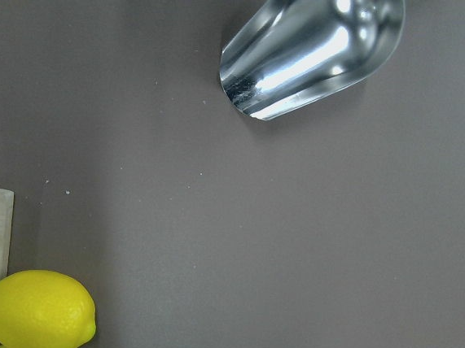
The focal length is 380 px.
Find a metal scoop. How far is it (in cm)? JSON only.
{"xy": [300, 50], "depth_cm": 31.0}
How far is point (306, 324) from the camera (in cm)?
37.3
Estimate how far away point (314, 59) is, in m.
0.311
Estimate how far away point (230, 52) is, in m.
0.311
